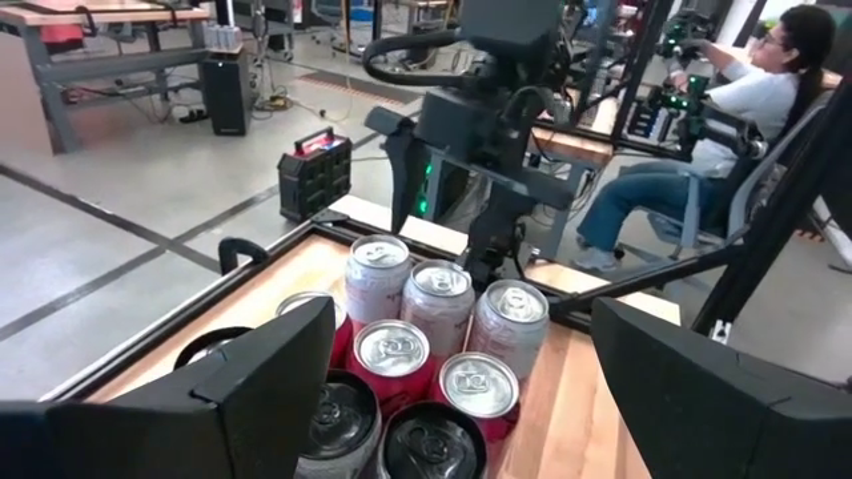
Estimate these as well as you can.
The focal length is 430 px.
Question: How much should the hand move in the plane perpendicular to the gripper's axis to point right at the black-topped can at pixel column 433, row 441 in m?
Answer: left by 0.008 / down by 0.115

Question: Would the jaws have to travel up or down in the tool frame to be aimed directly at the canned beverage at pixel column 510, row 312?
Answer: down

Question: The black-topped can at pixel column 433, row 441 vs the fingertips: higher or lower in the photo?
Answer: lower

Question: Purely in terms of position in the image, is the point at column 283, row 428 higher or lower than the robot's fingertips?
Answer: lower

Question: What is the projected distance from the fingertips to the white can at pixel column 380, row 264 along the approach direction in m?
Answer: 0.268

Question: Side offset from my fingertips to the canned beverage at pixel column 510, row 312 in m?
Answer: right by 0.058

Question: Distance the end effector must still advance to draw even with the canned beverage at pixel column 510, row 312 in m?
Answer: 0.226

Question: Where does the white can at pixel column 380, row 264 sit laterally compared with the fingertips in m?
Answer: left by 0.056

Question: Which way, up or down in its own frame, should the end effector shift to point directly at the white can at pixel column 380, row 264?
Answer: down

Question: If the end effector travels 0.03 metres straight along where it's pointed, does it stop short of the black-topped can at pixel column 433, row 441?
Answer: yes

